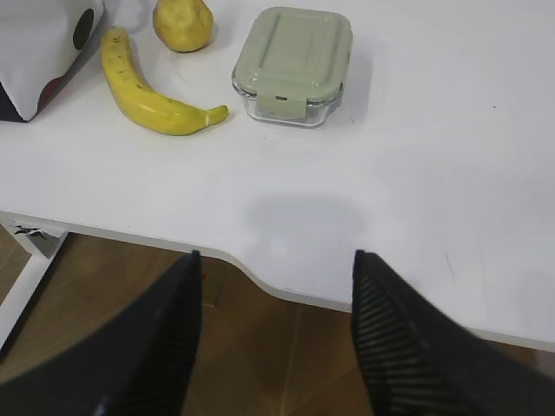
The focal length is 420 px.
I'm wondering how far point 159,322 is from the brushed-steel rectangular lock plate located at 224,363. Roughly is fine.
I don't see a brushed-steel rectangular lock plate.
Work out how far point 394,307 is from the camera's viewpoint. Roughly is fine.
That's 9 centimeters.
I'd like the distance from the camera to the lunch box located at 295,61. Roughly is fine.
It's roughly 41 centimeters from the lens.
